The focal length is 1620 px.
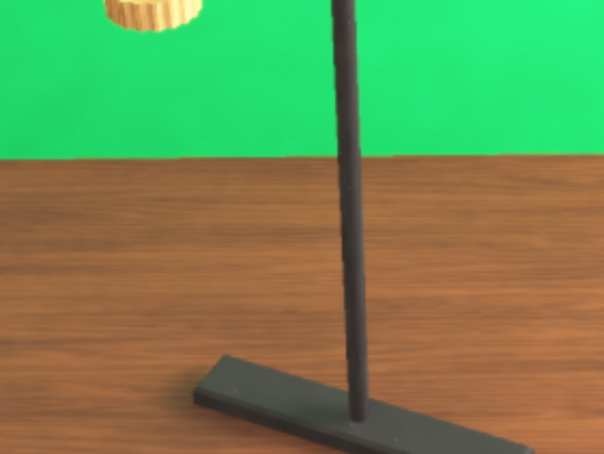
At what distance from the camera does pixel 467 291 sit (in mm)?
832

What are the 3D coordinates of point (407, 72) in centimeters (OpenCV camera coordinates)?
(5.9, -8.7, 90.9)

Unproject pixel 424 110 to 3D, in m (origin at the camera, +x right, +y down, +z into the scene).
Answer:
(0.070, -0.066, 0.923)

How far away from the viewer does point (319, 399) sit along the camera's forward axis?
75.2cm

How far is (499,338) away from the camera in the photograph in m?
0.799

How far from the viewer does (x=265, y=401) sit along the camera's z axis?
2.468 feet

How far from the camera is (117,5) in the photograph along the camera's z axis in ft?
1.600

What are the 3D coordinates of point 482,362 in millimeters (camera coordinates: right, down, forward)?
(88, 66, 785)

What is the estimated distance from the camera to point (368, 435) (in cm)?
72.9

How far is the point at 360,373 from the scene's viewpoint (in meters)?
0.720

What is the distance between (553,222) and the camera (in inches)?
34.58

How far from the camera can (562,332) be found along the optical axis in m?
0.801
